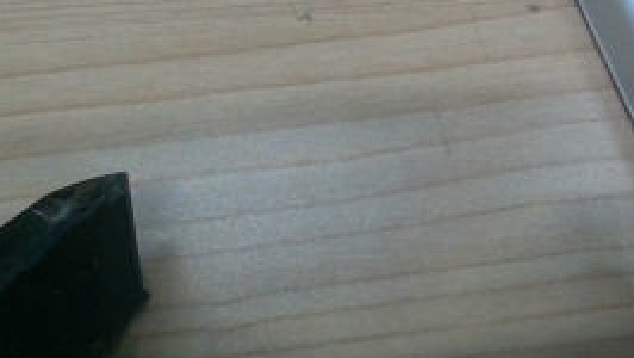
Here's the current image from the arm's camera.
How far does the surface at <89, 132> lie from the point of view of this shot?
11.2 centimeters.

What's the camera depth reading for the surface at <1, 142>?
11.2 centimeters.

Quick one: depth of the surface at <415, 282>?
9.6 centimeters.

